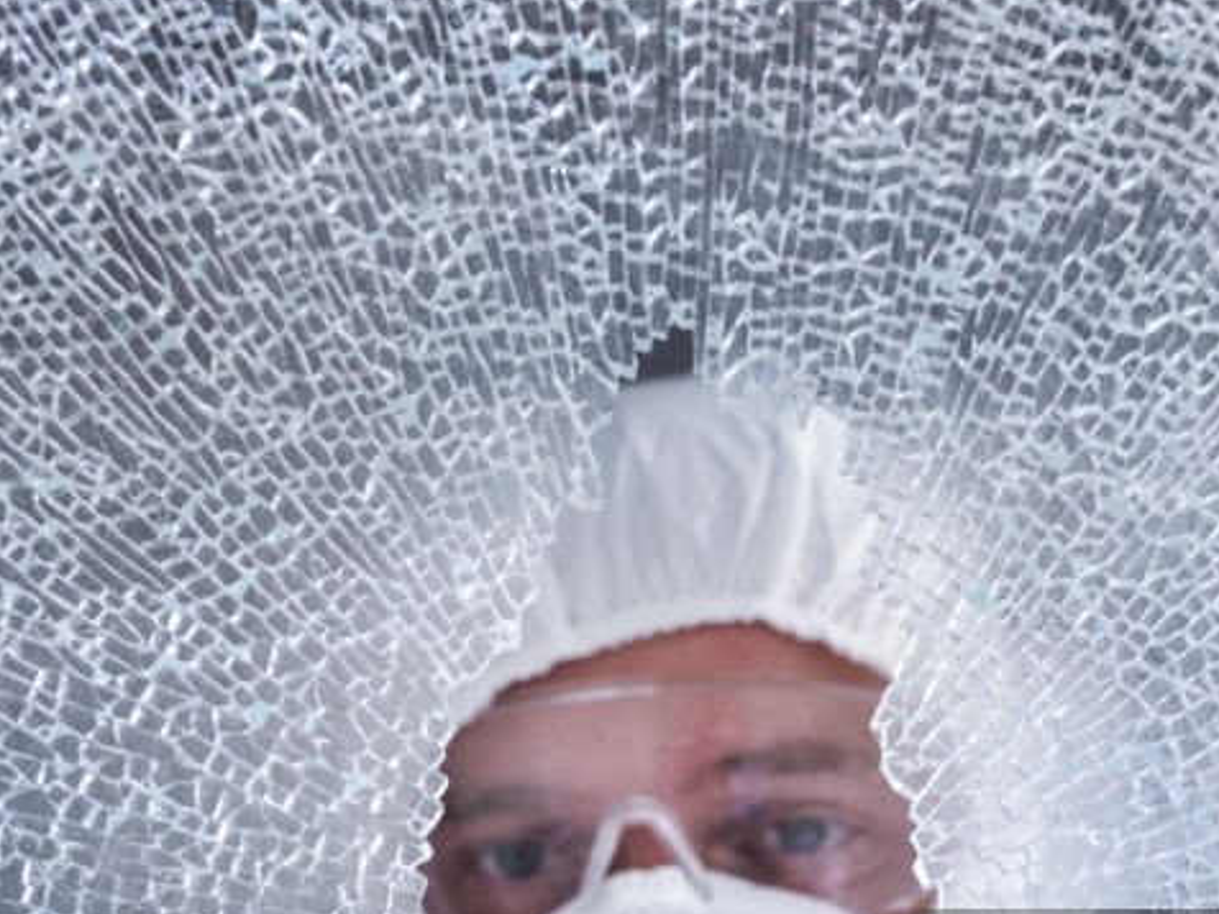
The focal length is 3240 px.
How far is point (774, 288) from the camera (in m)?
0.757
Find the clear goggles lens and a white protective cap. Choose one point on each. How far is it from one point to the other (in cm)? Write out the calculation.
Clear goggles lens: pixel (682, 766), depth ≈ 103.4 cm
White protective cap: pixel (705, 536), depth ≈ 104.1 cm
Gap across the image ≈ 7.4 cm
Depth gap = 104.1 - 103.4 = 0.7 cm
Straight-line distance = √(gap across the image² + depth gap²) = √(7.4² + 0.7²) = 7.4 cm
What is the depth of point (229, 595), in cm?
74.2
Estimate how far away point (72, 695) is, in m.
0.733
